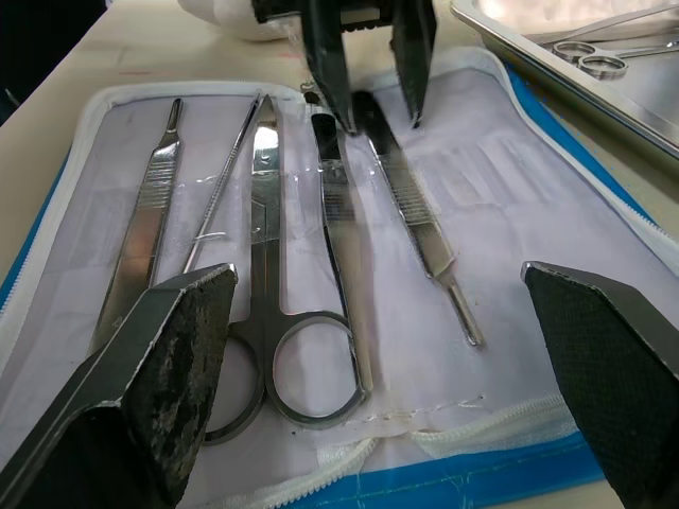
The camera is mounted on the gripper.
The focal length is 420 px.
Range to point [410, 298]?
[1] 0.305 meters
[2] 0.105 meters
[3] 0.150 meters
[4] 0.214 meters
[2] 0.105 meters
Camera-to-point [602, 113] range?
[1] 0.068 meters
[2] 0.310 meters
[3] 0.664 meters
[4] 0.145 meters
[4] 0.145 meters
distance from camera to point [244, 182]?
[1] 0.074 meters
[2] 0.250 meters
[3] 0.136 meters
[3] 0.136 meters
